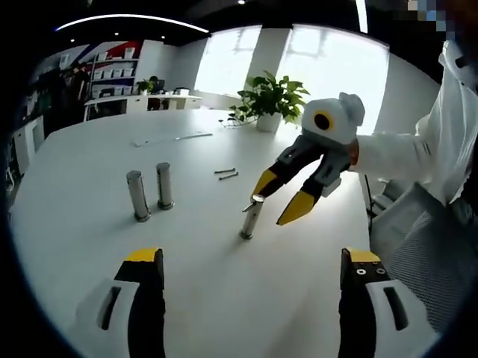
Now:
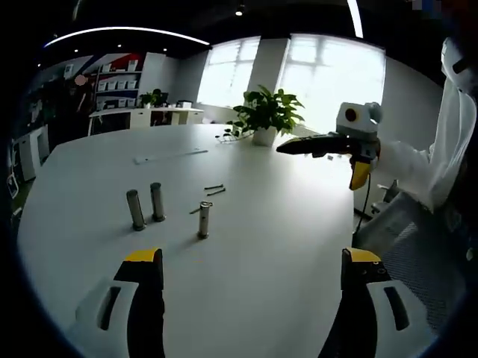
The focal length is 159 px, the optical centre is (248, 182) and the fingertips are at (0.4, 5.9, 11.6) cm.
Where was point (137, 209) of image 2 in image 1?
[139, 195]
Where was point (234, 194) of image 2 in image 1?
[247, 178]
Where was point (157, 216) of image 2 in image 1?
[163, 204]
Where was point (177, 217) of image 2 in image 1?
[185, 205]
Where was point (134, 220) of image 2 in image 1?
[135, 209]
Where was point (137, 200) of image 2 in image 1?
[141, 184]
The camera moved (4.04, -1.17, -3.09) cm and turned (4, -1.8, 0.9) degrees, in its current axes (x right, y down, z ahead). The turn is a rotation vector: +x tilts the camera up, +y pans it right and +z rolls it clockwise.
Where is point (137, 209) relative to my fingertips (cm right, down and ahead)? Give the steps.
Same point in image 1: (139, 195)
Lens distortion: too large to triangulate
Depth ≈ 18.9 cm
Right of the camera ≈ -16.5 cm
Down from the camera ≈ 4.0 cm
From the fingertips = (right, down, depth) - fingertips = (-16.5, 4.0, 18.9) - (0.4, 5.9, 11.6) = (-16.9, -1.9, 7.3) cm
Would closing now pinch that exact spot? no
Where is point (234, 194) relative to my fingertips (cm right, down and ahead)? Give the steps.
Same point in image 1: (247, 178)
Lens distortion: small
Without the rotation = (247, 178) rotated by (-4, 1.8, -0.9) degrees = (252, 189)
Parallax in x = 252 - 234 = 18 px
Pixels from centre = 252 - 248 = 4 px
Depth = (focal length × move right - pixels from centre × move ahead) / parallax = (159 × 4.04 - 4 × (-3.09)) / 18 = (642.36 - (-12.36)) / 18 = 654.72 / 18 = 36.4 cm
Right of the camera = (x - centre x) × depth / focal length = (234 - 248) × 36.4 / 159 = -3.2 cm
Down from the camera = (y - centre y) × depth / focal length = (194 - 182) × 36.4 / 159 = 2.7 cm
From the fingertips = (right, down, depth) - fingertips = (-3.2, 2.7, 36.4) - (0.4, 5.9, 11.6) = (-3.6, -3.2, 24.8) cm
Would closing now pinch that exact spot? no
